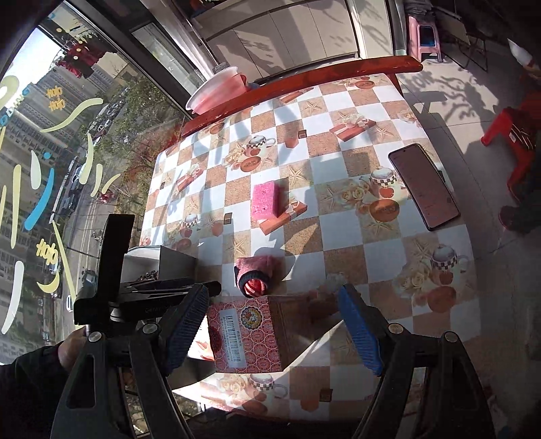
Tell which is farther away: the surface at <131, 231> or the surface at <261, 253>.
Answer: surface at <261, 253>
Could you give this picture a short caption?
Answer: Gripper over a checkered tablecloth by a window
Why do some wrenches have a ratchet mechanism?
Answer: It lets you keep turning a fastener in one direction without lifting the wrench off and repositioning it.
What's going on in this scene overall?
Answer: A black two-fingered gripper reaches over a table covered with a checkered, patterned cloth. A phone-like dark slab, a patterned box and a few small pinkish-red items sit on the table. A window beside it looks out on tall buildings and parked cars.
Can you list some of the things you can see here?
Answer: Checkered tablecloth, dark phone-like slab, patterned box, pink basin, red stool, window
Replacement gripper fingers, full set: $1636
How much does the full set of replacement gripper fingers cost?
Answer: $1636
